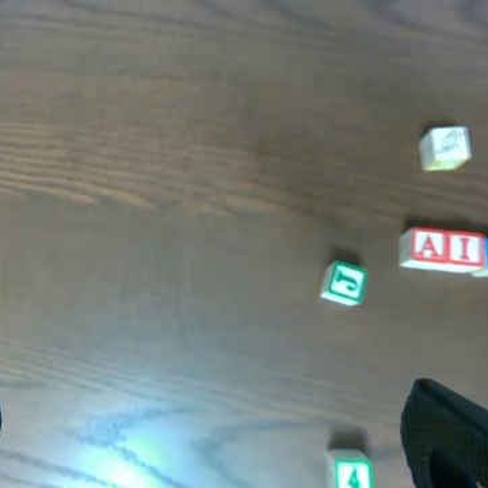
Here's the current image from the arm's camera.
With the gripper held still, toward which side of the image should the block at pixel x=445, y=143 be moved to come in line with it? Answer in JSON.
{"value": "left"}
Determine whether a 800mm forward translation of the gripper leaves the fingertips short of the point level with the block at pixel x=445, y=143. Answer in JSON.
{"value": false}
